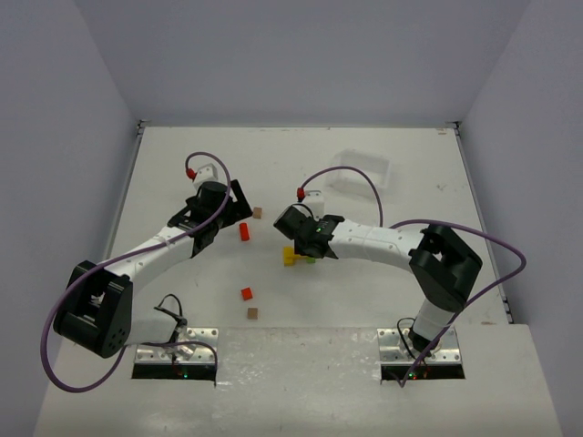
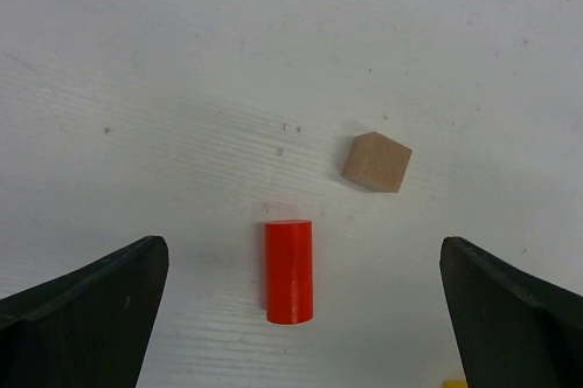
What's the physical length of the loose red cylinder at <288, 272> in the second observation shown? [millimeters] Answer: 52 mm
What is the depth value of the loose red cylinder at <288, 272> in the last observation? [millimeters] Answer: 225 mm
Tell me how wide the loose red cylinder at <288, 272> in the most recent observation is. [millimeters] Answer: 24 mm
